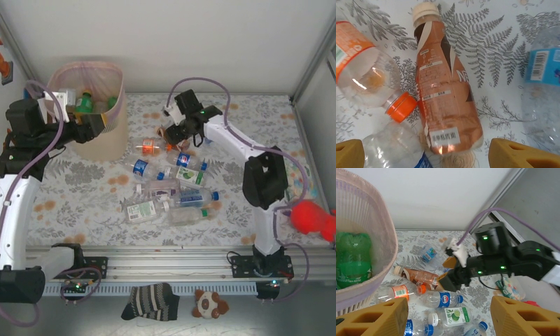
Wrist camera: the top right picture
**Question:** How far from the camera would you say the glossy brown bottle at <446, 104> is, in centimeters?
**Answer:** 16.8 cm.

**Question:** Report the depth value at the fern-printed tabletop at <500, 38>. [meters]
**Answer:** 0.240 m.

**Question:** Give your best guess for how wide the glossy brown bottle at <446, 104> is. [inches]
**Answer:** 2.0 in.

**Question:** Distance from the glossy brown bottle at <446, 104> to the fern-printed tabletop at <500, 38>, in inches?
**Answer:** 5.1 in.

